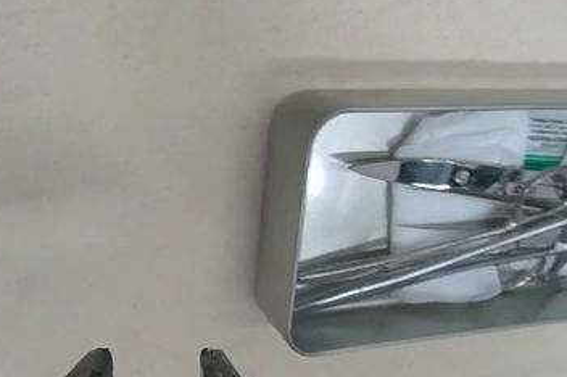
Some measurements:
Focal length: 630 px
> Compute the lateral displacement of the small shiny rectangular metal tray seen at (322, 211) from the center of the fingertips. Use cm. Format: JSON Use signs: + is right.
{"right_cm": 5.7}
